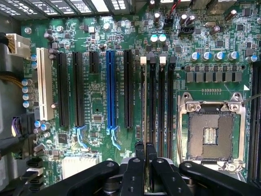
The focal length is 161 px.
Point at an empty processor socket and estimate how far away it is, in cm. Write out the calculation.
Pixel: (210, 130)
Edges: (210, 159), (211, 112)
Apparent size = √((211 - 210)² + (159 - 112)²) = 47 px
True size ≈ 5.6 cm
Distance from the camera = focal length × true size / apparent size = 161 × 5.6 / 47 = 19.2 cm
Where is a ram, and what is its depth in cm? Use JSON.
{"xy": [145, 107], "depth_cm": 18.7}
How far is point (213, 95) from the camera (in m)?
0.183
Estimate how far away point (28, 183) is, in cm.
20.8
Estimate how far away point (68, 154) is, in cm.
20.8
